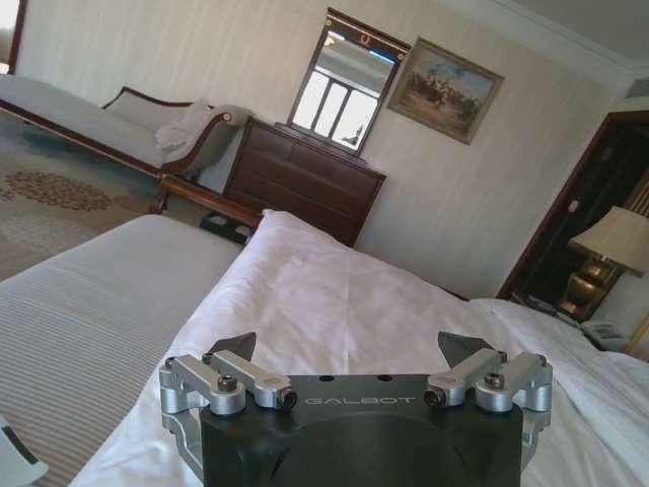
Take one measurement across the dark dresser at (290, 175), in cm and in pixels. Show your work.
True span ≈ 112.4 cm
Edges: (238, 156), (371, 206)
Span in the image = √((371 − 238)² + (206 − 156)²) = 142 px
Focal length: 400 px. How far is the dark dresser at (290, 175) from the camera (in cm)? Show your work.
Distance from the camera = focal length × true span ÷ span in the image = 400 × 112.4 ÷ 142 = 316.6 cm
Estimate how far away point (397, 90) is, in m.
3.408
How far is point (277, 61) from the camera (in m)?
3.369
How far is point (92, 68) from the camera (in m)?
3.406
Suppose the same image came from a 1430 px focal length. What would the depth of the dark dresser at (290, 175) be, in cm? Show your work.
Distance from the camera = focal length × true span ÷ span in the image = 1430 × 112.4 ÷ 142 = 1131.9 cm
